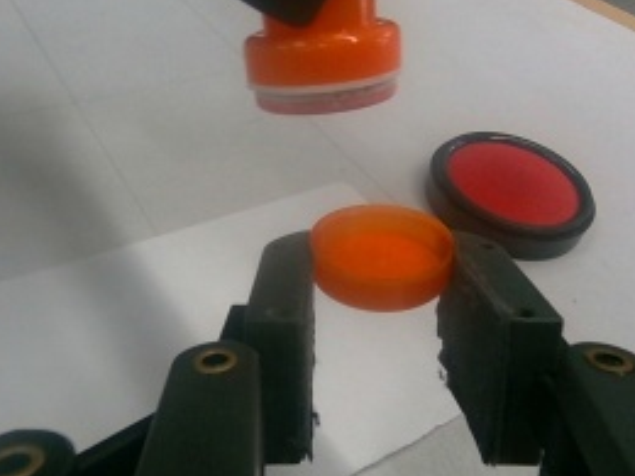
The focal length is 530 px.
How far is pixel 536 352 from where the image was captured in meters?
0.070

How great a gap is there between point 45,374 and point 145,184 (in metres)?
0.085

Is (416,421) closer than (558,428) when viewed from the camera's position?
No

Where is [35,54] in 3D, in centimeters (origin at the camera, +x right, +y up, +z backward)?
(-13.9, 9.0, -26.6)

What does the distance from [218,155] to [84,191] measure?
0.055 m

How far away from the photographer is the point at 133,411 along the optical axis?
0.144m

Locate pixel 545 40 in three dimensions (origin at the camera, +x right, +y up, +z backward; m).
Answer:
(0.155, 0.134, -0.357)

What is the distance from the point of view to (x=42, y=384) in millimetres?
147

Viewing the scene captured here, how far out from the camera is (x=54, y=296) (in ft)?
0.551

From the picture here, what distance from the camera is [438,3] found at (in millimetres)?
377

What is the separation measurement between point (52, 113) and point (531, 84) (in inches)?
10.03

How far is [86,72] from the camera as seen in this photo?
0.857 feet

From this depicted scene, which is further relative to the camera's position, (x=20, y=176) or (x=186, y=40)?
(x=186, y=40)

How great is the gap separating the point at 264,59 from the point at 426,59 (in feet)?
0.835

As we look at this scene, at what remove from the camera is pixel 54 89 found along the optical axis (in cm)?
24.7

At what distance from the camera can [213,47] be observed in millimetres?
292

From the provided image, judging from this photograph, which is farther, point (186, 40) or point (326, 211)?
point (186, 40)
